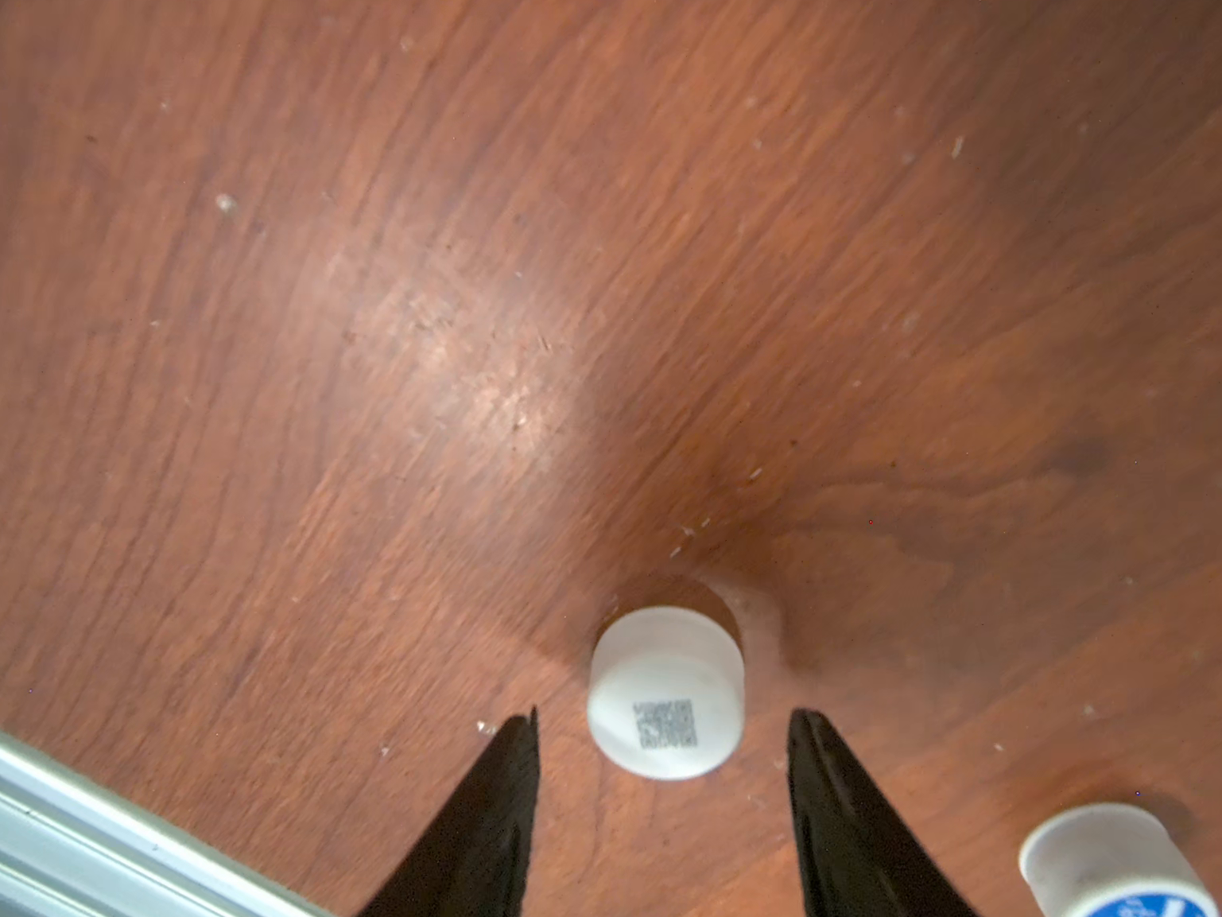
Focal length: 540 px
**Question:** Teleop here, how wide is the smooth round white cap so I can set the jaws? A rough figure will do.
**Answer:** 1 inch

**Question:** I'd like the distance from the camera to the smooth round white cap. A rough figure will do.
**Answer:** 3 inches

